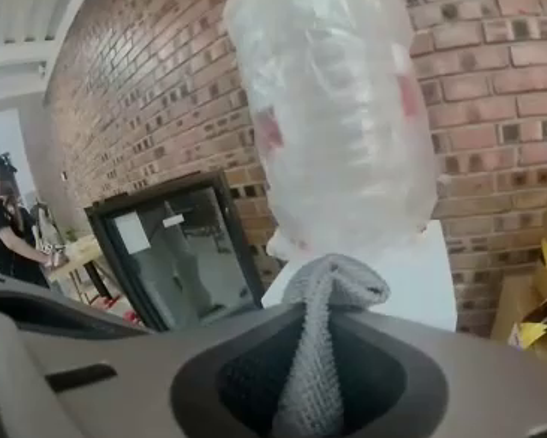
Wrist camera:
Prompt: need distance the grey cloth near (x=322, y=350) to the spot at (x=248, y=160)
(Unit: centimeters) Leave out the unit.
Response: 66.0

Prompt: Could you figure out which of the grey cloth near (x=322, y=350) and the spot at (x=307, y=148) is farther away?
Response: spot at (x=307, y=148)

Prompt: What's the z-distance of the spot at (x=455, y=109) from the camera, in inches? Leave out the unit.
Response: 14.3

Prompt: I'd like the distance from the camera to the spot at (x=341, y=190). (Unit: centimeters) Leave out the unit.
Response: 28.8

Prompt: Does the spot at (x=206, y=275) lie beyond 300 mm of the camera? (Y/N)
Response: Y

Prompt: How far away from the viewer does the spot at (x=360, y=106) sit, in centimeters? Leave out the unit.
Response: 23.1

